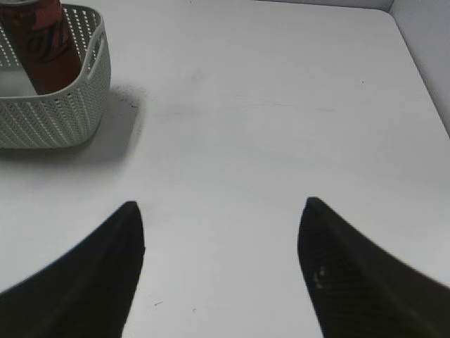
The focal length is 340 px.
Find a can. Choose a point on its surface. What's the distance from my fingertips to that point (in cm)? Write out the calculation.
Where the fingertips would meet: at (223, 228), depth: about 12.1 cm
Can: at (44, 49), depth: about 31.8 cm
Forward = object depth - fingertip depth = 31.8 - 12.1 = 19.7 cm
Right of the fingertips: about -16.5 cm
Down from the fingertips: about -12.3 cm
Total distance = sqrt(forward^2 + right^2 + down^2) = sqrt(19.7^2 + (-16.5)^2 + (-12.3)^2) = 28.5 cm
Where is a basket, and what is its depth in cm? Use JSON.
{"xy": [57, 105], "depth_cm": 30.6}
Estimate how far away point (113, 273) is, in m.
0.09
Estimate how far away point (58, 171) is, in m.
0.37
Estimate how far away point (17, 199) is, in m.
0.35
